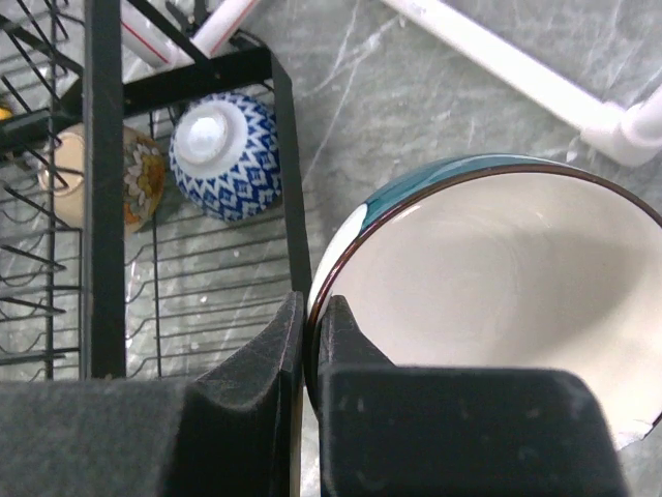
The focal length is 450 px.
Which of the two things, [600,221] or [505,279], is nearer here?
[600,221]

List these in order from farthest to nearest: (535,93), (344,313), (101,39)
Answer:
1. (535,93)
2. (101,39)
3. (344,313)

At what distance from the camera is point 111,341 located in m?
0.167

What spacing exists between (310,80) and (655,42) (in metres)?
0.291

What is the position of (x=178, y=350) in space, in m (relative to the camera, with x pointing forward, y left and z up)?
(0.429, 0.145, -0.097)

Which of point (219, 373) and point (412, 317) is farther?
point (412, 317)

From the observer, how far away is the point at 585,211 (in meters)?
0.137

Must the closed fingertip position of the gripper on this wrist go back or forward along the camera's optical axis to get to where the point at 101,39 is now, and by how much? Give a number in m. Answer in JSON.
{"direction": "forward", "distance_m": 0.040}

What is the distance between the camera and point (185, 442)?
0.111ft

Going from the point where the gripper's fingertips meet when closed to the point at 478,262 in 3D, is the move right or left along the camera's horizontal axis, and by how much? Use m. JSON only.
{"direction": "right", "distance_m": 0.056}

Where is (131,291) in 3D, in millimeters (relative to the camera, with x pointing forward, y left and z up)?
(455, 201, -43)

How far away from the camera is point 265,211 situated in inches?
16.73

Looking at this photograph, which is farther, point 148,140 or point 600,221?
point 148,140

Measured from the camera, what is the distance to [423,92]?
15.71 inches

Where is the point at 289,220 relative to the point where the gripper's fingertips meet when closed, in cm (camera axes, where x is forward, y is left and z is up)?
(20.1, 2.9, 4.0)

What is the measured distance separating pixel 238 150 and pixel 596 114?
274 mm

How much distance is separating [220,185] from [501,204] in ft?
0.881

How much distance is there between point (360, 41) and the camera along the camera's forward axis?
0.426m

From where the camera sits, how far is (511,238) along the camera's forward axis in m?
0.154

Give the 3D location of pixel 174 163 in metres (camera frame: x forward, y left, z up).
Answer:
(0.386, 0.134, 0.073)

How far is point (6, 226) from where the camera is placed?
0.523 m

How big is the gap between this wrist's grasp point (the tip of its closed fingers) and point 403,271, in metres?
0.031

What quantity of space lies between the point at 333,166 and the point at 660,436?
32.5 cm

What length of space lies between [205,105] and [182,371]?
0.242m

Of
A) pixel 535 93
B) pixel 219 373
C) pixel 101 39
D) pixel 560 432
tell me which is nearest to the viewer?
pixel 560 432

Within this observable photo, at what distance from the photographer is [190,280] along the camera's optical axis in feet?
1.434

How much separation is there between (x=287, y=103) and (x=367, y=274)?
0.930 feet
